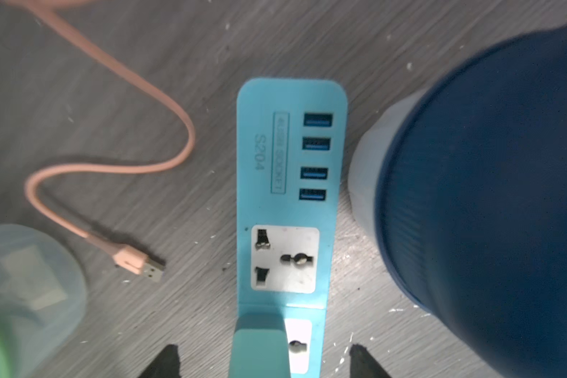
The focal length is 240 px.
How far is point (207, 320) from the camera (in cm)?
16.7
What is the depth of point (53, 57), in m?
0.13
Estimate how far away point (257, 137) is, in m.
0.11
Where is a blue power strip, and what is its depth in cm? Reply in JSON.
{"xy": [291, 113], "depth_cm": 10.3}
